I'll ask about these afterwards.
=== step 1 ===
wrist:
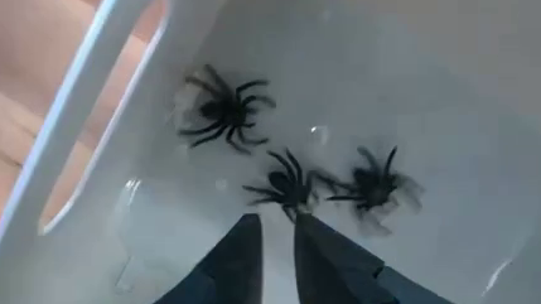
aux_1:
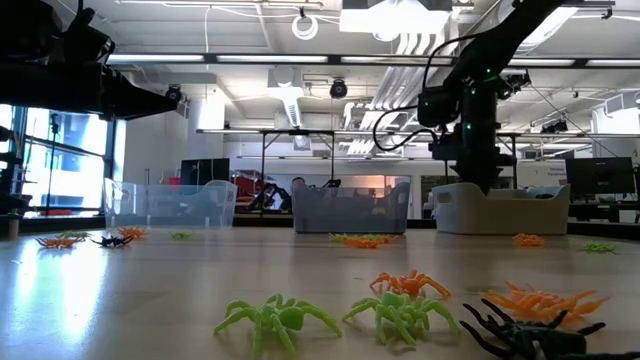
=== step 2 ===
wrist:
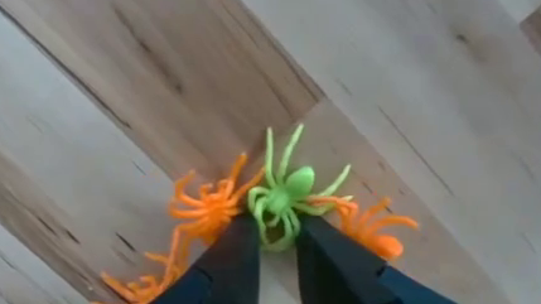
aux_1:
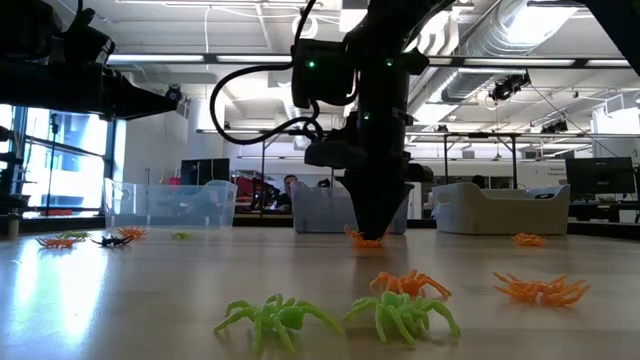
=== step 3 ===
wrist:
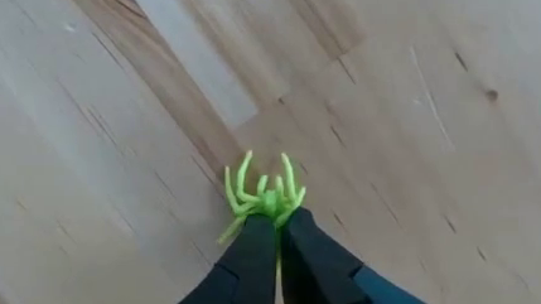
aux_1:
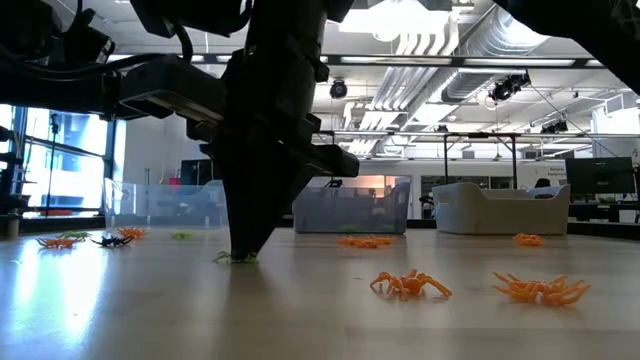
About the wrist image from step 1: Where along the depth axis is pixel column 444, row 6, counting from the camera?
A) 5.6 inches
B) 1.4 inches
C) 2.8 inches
A) 5.6 inches
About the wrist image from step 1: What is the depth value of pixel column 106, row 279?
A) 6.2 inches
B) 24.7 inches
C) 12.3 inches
A) 6.2 inches
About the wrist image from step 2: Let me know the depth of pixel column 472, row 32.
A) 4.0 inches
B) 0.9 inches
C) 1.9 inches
A) 4.0 inches
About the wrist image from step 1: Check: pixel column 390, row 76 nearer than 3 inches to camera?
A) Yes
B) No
B) No
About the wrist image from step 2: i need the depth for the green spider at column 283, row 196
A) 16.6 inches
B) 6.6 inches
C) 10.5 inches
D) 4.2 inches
D) 4.2 inches
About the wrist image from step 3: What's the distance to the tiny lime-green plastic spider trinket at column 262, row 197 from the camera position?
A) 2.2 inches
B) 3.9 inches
B) 3.9 inches
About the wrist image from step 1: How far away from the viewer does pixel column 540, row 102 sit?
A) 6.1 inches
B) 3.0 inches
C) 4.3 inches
A) 6.1 inches
